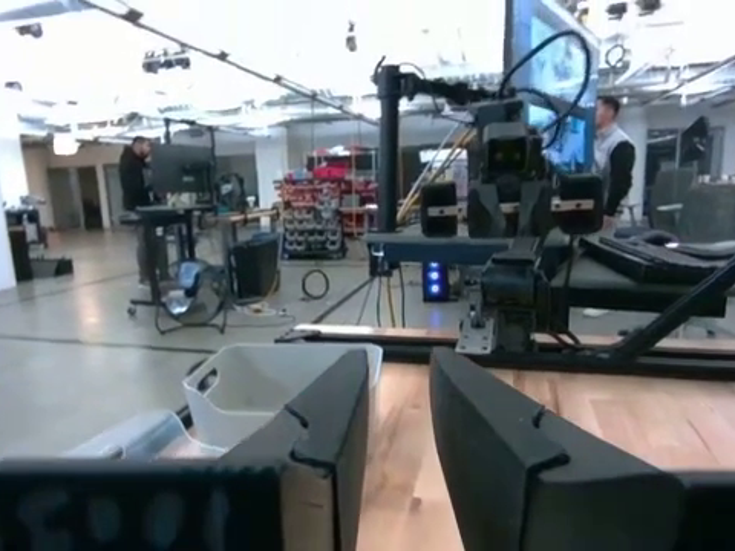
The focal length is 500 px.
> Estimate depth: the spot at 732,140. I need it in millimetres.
Its depth is about 5095 mm.
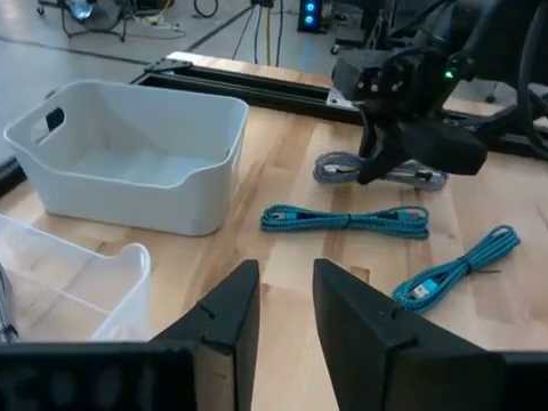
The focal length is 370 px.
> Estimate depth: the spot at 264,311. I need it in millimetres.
Its depth is about 279 mm.
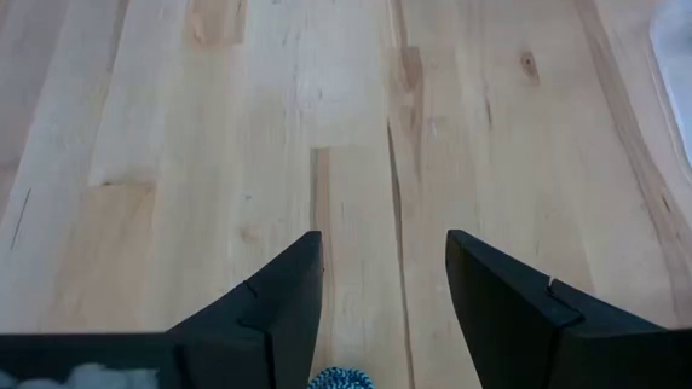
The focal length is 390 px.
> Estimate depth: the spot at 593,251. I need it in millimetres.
Its depth is about 183 mm.
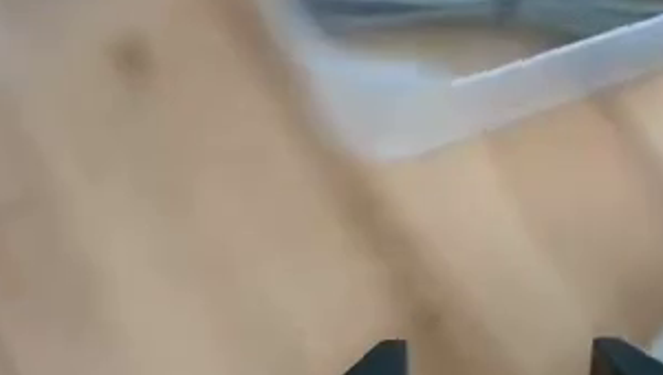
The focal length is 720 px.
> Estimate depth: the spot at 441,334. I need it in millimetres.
Its depth is about 239 mm.
